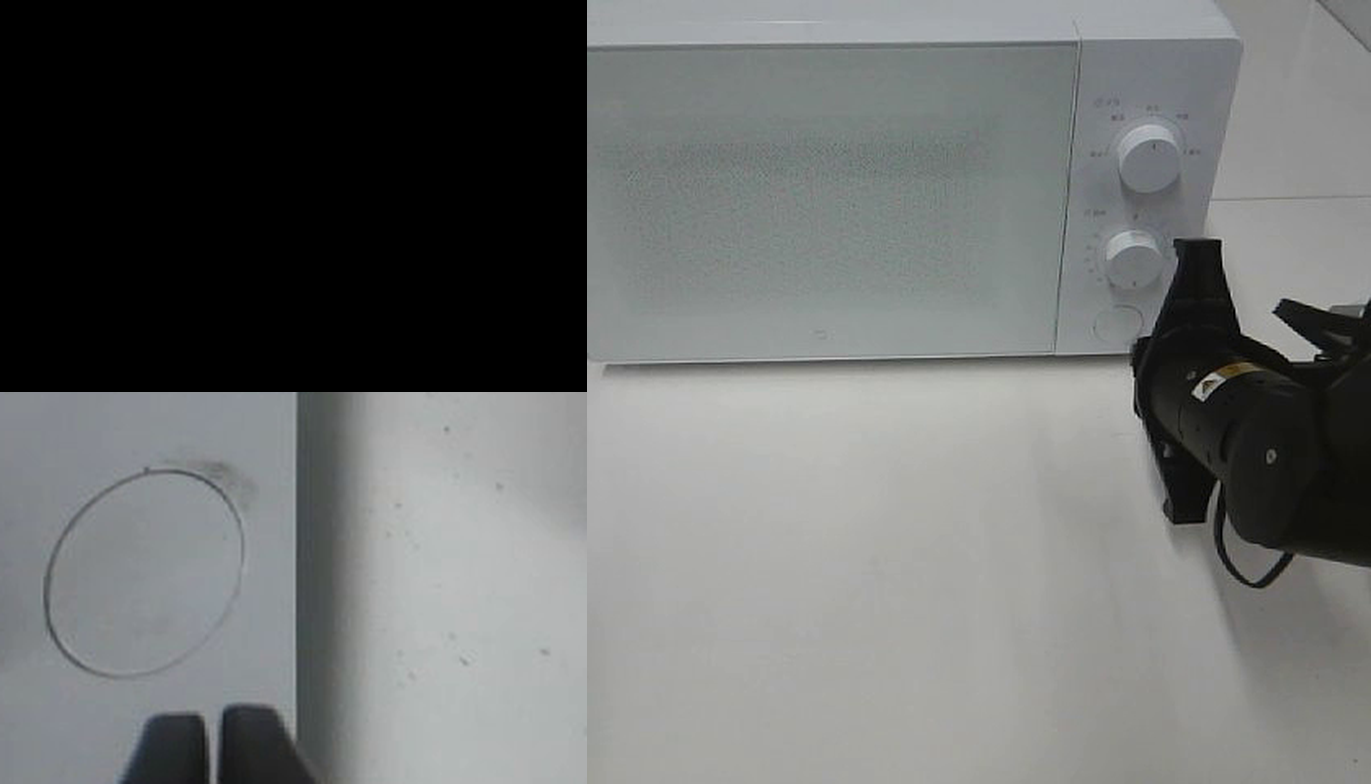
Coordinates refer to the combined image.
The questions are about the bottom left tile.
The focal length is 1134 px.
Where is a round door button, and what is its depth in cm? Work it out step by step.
Position in the image: (146, 575)
Endpoints: (76, 653), (216, 498)
Size in pixels = √((216 - 76)² + (653 - 498)²) = 209 px
True size ≈ 3.2 cm
Distance from the camera = focal length · true size / size in pixels = 1134 · 3.2 / 209 = 17.4 cm
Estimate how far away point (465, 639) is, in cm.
17.7
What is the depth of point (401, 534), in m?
0.187
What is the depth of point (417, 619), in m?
0.187
